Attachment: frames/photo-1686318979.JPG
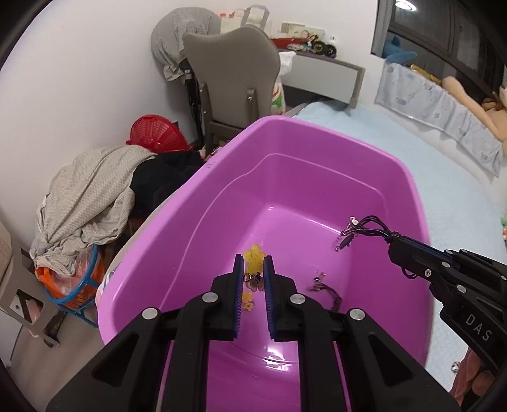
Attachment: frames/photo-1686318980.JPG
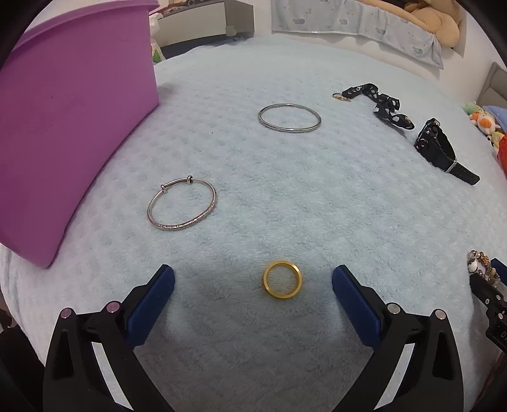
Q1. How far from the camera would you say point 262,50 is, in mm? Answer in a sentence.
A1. Point 262,50 is at a depth of 500 mm.

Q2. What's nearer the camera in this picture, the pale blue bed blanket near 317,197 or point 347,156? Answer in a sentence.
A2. Measured from the camera, the closer of the pale blue bed blanket near 317,197 and point 347,156 is the pale blue bed blanket near 317,197.

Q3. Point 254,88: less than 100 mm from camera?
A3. Nope

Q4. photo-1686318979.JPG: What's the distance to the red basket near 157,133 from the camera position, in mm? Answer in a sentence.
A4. The estimated depth of the red basket near 157,133 from the camera is 780 mm.

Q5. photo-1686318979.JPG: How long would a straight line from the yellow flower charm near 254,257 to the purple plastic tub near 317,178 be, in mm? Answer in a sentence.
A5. The real-world distance between the yellow flower charm near 254,257 and the purple plastic tub near 317,178 is approximately 244 mm.

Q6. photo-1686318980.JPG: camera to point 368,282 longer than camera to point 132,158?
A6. Nope

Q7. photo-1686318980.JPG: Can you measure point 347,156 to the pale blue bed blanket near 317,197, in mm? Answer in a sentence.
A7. Between point 347,156 and the pale blue bed blanket near 317,197, the distance is 63 mm.

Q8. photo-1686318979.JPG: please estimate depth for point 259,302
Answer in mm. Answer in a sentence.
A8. Point 259,302 appears at a camera distance of 276 mm.

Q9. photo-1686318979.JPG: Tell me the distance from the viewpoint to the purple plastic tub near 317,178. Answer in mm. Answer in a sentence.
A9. Along the camera's viewing axis, the purple plastic tub near 317,178 is 321 mm out.

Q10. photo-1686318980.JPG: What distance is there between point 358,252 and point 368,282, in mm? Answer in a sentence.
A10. From point 358,252 to point 368,282 it is 20 mm.

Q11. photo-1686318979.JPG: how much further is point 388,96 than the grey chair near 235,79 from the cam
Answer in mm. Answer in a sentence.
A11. The additional distance from the camera to point 388,96, beyond the grey chair near 235,79, is 205 mm.

